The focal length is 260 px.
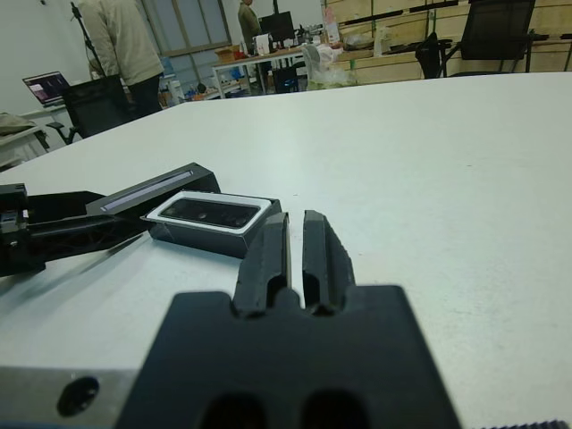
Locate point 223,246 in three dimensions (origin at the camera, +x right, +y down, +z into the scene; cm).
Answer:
(-4.9, 1.1, 18.2)

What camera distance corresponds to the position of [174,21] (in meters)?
3.795

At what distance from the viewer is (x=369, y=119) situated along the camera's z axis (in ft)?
1.319

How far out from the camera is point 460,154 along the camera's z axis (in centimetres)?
25.9

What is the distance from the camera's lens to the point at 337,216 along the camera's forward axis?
0.204m

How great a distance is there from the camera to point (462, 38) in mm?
2014

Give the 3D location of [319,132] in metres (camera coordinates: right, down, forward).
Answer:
(0.036, -0.143, 0.390)

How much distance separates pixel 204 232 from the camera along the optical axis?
0.183m

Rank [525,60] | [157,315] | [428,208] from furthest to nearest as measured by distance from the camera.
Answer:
1. [525,60]
2. [428,208]
3. [157,315]

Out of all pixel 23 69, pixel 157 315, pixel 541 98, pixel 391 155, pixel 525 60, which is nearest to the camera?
pixel 157 315

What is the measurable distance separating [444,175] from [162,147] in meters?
0.454

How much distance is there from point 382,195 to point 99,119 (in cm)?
228.2

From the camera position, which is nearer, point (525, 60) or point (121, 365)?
point (121, 365)

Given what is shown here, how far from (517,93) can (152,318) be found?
1.760 feet

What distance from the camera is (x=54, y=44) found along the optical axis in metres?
2.588

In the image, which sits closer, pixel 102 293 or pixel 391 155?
pixel 102 293

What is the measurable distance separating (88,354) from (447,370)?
0.169 meters

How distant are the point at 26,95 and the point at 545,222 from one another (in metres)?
3.731

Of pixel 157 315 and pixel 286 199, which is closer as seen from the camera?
pixel 157 315

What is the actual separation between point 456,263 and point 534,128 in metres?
0.251

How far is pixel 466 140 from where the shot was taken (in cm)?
28.2

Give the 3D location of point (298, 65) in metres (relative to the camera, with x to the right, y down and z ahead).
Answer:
(0.040, -2.219, 3.587)

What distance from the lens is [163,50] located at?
3768mm
